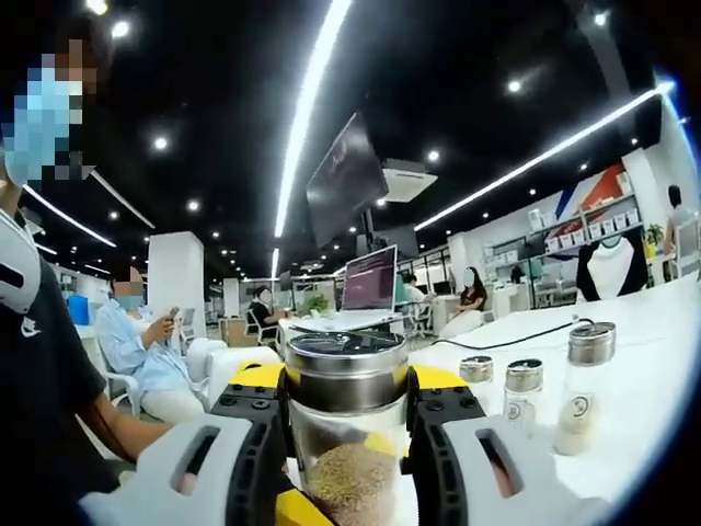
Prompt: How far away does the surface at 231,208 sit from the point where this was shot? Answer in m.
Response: The camera is 3.786 meters from the surface at 231,208.

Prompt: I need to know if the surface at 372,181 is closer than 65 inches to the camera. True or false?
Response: True.

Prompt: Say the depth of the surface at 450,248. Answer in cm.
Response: About 535.9 centimeters from the camera.

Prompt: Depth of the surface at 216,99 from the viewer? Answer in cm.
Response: Estimated at 160.0 centimeters.

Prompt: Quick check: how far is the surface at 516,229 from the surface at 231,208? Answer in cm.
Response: Roughly 603.7 centimeters in a straight line.

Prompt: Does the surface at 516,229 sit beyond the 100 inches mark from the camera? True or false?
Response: True.

